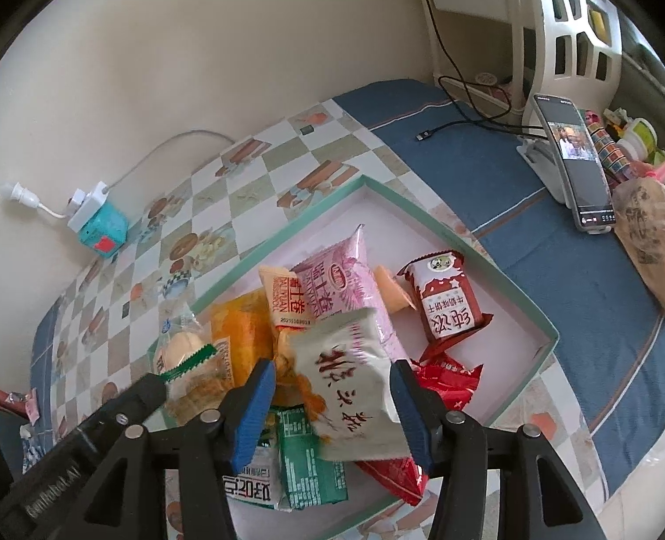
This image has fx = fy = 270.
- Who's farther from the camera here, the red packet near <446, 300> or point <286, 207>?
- point <286, 207>
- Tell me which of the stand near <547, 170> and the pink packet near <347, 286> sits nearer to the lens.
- the pink packet
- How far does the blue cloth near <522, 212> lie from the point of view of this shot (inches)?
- 8.9 in
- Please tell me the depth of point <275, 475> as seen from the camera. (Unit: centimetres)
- 14.3 cm
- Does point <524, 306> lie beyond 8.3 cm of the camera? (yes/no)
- yes
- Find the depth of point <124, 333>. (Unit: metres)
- 0.289 m
